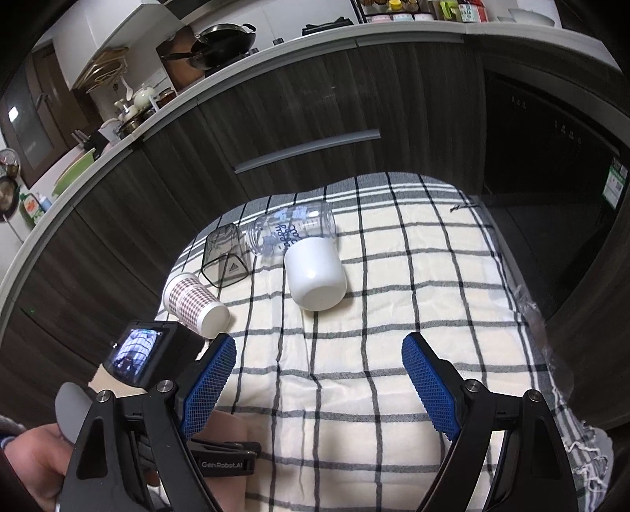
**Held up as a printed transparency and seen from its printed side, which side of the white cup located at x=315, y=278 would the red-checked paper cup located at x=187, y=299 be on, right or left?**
left

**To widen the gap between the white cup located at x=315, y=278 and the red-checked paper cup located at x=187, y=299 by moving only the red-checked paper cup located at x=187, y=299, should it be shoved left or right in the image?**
left

